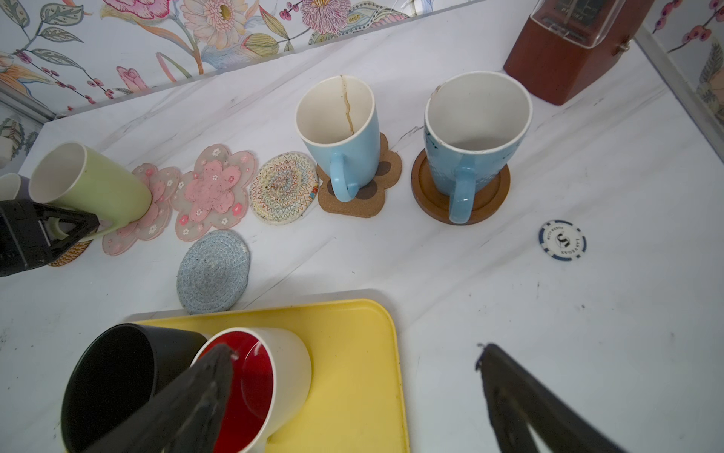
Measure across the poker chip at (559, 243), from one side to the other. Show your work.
Actual size ≈ 4.0 cm
Edge pixels: (551, 256), (573, 224)
Size in pixels = √((573 − 551)² + (256 − 224)²) = 39 px
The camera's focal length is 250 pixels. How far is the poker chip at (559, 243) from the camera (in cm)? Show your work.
Distance from the camera = focal length × actual size / size in pixels = 250 × 4.0 / 39 = 25.6 cm
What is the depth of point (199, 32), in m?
0.485
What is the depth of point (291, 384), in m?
0.216
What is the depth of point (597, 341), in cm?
22.5
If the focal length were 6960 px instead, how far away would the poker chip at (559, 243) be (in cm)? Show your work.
Distance from the camera = focal length × actual size / size in pixels = 6960 × 4.0 / 39 = 713.8 cm
